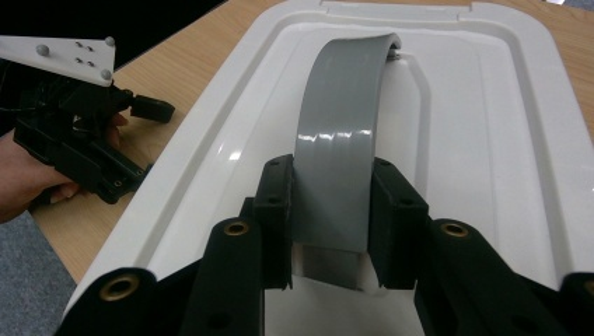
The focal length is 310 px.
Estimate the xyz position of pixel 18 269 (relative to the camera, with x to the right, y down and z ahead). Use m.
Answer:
(-0.863, 0.317, 0.942)

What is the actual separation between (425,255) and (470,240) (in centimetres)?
1.0

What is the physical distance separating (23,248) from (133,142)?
3.294 ft

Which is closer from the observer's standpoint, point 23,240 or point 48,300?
point 48,300

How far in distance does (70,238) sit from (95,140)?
98mm

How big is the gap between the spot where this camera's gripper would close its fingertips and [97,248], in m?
0.243

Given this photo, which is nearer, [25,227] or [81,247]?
[81,247]

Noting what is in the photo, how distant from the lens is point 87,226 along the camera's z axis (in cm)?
27.5

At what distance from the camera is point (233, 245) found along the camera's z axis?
65mm

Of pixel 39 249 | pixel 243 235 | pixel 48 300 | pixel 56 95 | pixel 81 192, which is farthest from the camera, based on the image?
pixel 39 249

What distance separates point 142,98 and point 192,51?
0.439ft

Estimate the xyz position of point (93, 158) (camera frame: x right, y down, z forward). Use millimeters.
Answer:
(-153, -7, 228)

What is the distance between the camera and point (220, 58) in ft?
1.319

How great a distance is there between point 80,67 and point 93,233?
146 millimetres

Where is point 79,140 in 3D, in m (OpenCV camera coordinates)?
(-0.168, -0.021, 0.233)

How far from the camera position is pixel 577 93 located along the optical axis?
0.308 meters

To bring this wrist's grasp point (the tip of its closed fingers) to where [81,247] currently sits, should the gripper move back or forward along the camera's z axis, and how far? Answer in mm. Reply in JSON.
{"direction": "forward", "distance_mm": 151}

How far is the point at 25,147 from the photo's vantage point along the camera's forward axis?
22.4 centimetres

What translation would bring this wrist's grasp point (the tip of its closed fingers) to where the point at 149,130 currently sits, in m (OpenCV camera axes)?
(-0.174, -0.048, 0.228)

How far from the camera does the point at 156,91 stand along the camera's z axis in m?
0.377

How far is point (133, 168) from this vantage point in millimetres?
244

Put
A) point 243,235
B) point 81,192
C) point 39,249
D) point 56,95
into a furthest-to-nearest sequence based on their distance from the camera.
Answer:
1. point 39,249
2. point 81,192
3. point 56,95
4. point 243,235

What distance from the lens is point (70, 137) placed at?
23.0 cm

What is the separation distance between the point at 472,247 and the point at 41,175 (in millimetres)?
299

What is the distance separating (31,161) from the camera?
235mm

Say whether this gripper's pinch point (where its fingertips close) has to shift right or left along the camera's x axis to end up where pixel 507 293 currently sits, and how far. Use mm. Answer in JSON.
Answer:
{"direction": "right", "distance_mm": 26}

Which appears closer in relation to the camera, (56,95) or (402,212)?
(402,212)
